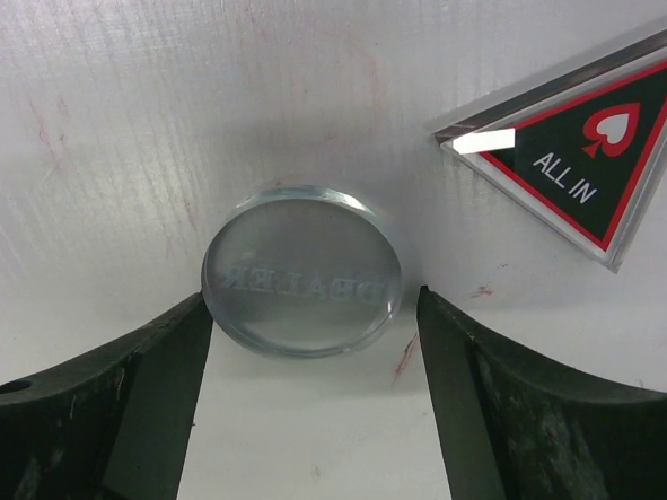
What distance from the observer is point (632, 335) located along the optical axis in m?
0.156

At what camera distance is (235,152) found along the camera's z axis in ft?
0.409

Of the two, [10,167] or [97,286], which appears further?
[97,286]

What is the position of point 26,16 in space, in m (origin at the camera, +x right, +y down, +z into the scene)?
(-0.076, -0.058, 0.108)

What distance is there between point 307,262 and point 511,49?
0.265 ft

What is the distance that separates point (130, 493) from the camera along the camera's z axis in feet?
0.274

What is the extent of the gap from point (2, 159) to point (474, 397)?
0.141m

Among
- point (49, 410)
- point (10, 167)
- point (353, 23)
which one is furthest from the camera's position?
point (10, 167)

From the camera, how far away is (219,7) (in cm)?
10.6

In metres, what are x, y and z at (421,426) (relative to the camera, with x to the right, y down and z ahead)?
(0.036, 0.073, 0.183)

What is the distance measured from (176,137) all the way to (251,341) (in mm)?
72

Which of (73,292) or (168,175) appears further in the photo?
(73,292)

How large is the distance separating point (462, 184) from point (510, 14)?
0.147 ft

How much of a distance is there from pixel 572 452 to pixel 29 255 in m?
0.158

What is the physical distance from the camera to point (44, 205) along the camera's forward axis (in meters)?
0.134

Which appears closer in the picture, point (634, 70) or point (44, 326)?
point (634, 70)

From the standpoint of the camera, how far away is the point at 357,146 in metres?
0.123

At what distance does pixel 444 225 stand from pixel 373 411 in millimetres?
86

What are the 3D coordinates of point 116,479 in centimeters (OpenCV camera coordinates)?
(-3.9, 4.1, 7.8)

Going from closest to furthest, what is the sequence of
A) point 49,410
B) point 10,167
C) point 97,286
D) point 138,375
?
point 49,410, point 138,375, point 10,167, point 97,286

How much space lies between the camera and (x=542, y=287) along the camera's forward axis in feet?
0.481

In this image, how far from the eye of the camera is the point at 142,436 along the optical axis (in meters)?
0.089

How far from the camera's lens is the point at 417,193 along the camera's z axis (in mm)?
130
